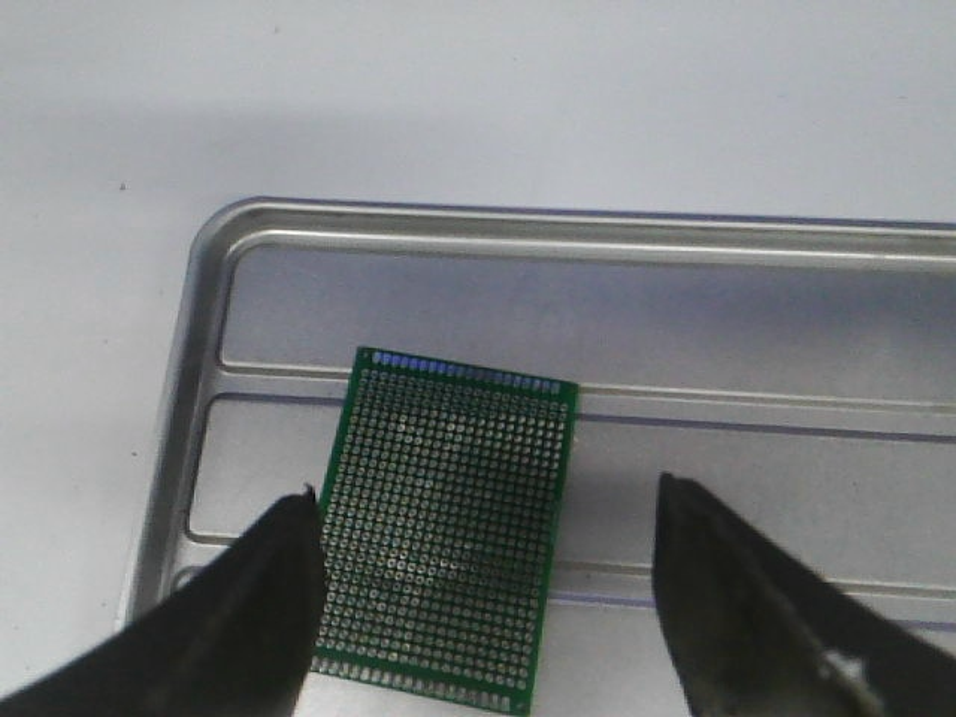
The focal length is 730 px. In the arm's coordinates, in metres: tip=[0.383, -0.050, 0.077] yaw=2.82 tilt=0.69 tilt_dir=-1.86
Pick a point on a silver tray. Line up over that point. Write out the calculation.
Silver tray: at (768, 359)
Going straight down, the gripper lands at: (500, 562)
Gap right in the picture ≈ 0.072 m
Gap up in the picture ≈ 0.050 m
Picture right, in the arm's axes = (cos(yaw), sin(yaw)) = (cos(2.82), sin(2.82)) = (-0.949, 0.316)
Picture up, in the arm's axes = (-sin(yaw), cos(yaw)) = (-0.316, -0.949)
Move = gap right × picture right + gap up × picture up = 0.072 × (-0.949, 0.316) + 0.050 × (-0.316, -0.949) = (-0.084, -0.025) m
Target = tip + move = (0.383, -0.050) + (-0.084, -0.025) = (0.299, -0.075) m
Length of the move = √((-0.084)² + (-0.025)²) = 0.088 m
Lined up before moving (within 0.02 m)? 0.088 ≥ 0.02, so no
